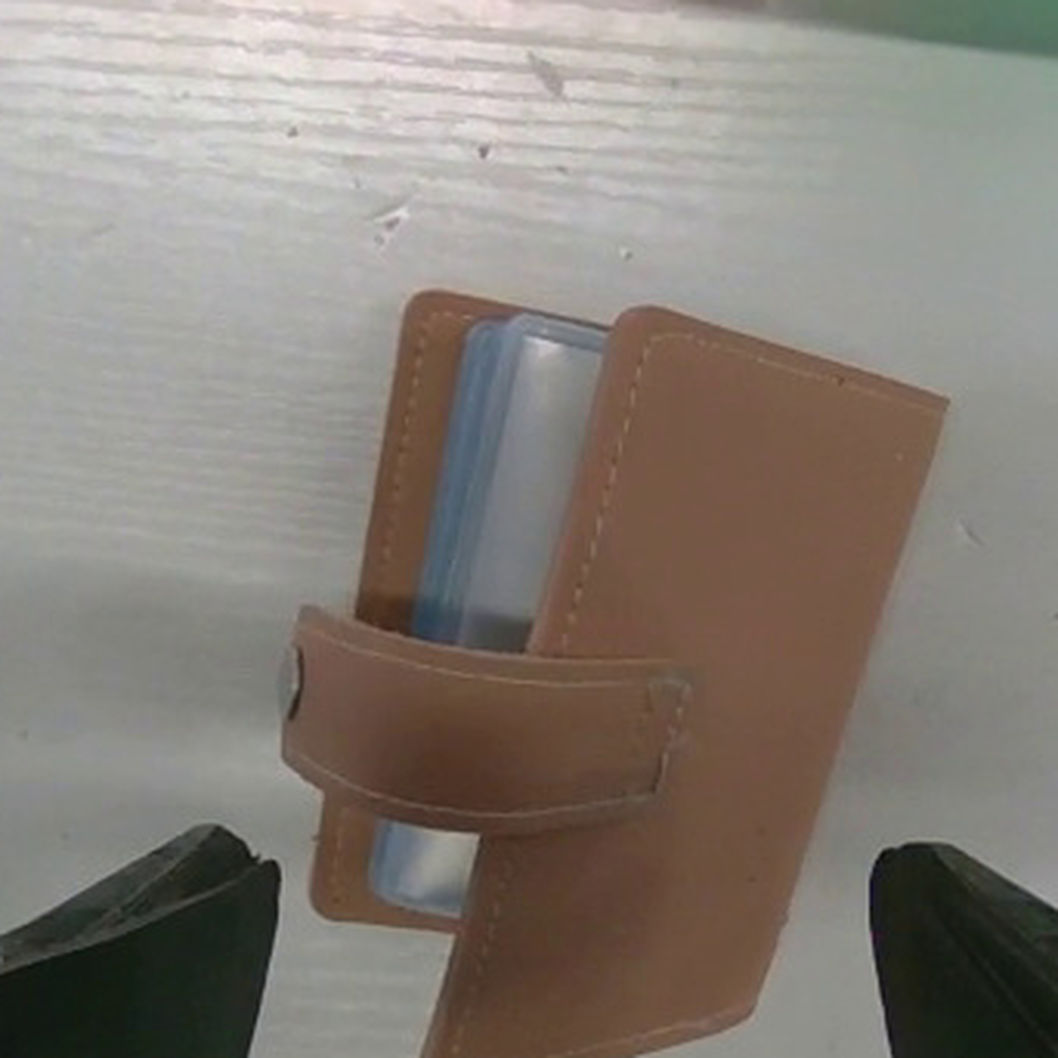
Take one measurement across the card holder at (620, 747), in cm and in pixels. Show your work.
True size ≈ 8.1 cm
Edges: (298, 622), (823, 788)
Size in pixels = √((823 − 298)² + (788 − 622)²) = 551 px
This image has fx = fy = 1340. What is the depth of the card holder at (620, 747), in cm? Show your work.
Depth = focal length × true size / size in pixels = 1340 × 8.1 / 551 = 19.7 cm
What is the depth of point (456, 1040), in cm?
18.4
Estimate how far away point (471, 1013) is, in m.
0.184
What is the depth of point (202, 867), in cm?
12.8
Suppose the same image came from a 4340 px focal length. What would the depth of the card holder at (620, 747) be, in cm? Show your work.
Depth = focal length × true size / size in pixels = 4340 × 8.1 / 551 = 63.8 cm
